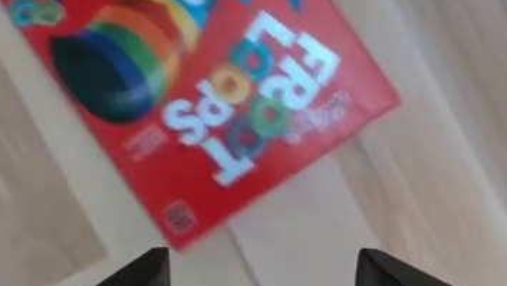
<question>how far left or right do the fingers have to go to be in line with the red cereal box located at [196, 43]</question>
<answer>From here, 1.7 cm left.</answer>
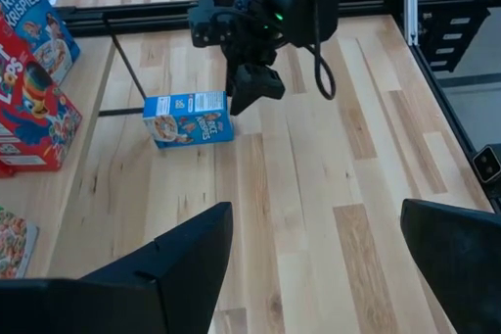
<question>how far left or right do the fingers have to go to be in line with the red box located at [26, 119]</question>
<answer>From here, 23.6 cm left.</answer>
